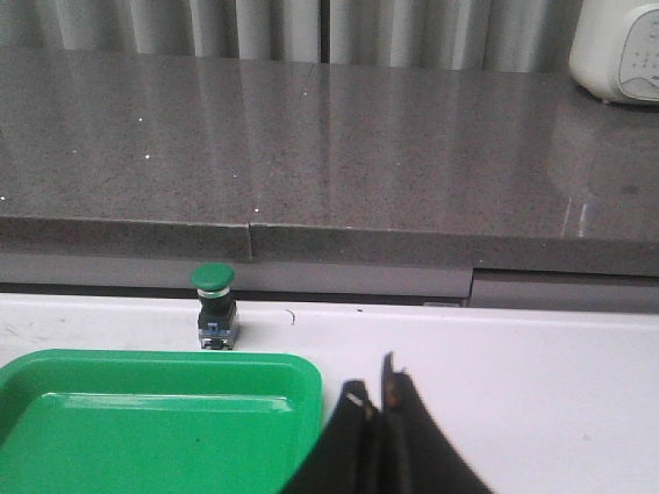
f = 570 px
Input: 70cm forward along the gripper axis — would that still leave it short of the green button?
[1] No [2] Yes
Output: [1] No
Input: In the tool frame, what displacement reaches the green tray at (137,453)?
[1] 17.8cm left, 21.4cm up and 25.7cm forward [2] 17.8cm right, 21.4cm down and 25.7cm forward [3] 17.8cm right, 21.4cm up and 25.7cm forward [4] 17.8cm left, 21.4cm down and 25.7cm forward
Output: [4] 17.8cm left, 21.4cm down and 25.7cm forward
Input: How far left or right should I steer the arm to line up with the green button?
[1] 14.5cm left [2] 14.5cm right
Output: [1] 14.5cm left
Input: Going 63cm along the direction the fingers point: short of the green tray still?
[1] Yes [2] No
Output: [2] No
